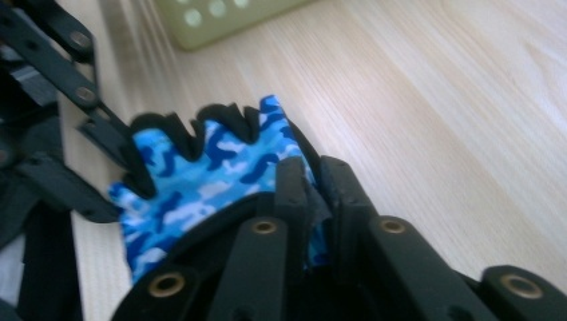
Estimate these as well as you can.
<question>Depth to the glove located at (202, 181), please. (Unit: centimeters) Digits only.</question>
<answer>11.8</answer>
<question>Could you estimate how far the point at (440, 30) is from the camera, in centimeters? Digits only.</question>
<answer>17.3</answer>
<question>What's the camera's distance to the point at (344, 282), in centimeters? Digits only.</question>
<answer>7.7</answer>
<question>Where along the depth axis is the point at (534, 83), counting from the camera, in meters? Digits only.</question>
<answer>0.151</answer>
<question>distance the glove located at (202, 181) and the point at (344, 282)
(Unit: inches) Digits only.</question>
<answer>2.7</answer>
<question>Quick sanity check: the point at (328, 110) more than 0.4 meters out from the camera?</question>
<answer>Nope</answer>
